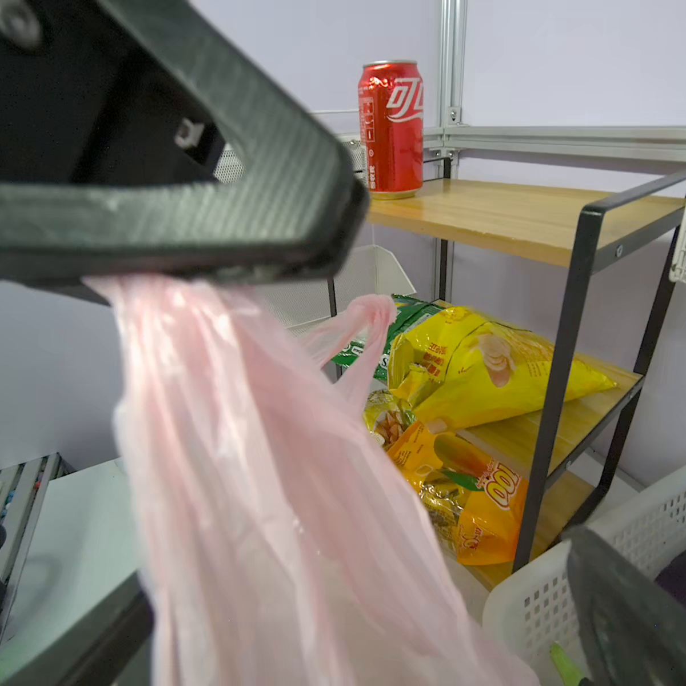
Right now, the red cola can near x=390, y=127 is 364 millimetres from the gripper tips.
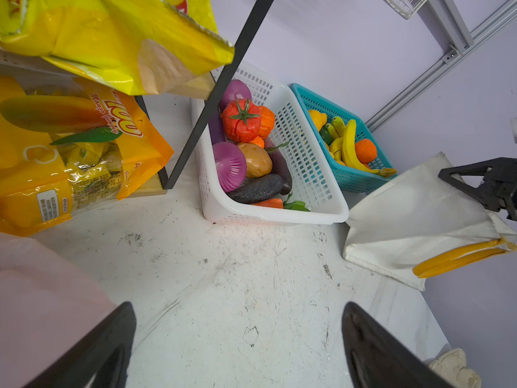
Right now, the orange packet near x=37, y=151 is 234 millimetres from the gripper tips.
